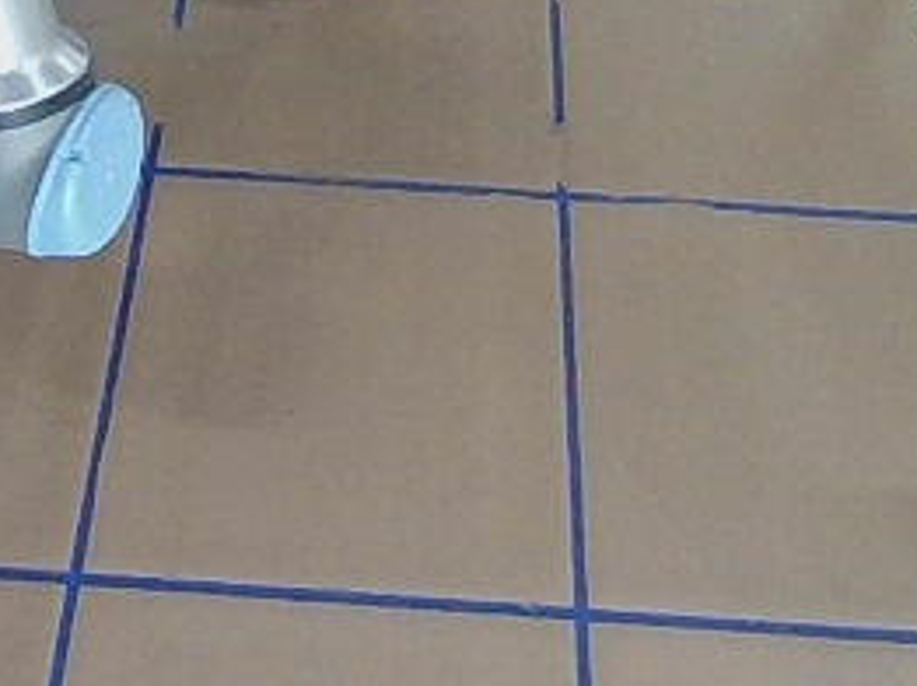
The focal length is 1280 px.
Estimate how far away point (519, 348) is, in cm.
114.1
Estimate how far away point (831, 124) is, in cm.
128.6
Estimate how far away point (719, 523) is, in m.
1.047
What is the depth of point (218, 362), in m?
1.130
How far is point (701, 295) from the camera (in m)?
1.174
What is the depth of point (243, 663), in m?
0.983
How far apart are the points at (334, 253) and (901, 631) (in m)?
0.560
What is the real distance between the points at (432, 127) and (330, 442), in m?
0.358
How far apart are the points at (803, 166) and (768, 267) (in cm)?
13.6
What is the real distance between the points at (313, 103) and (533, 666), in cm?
58.4
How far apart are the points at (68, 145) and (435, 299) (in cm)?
46.2
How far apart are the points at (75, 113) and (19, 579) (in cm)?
41.7
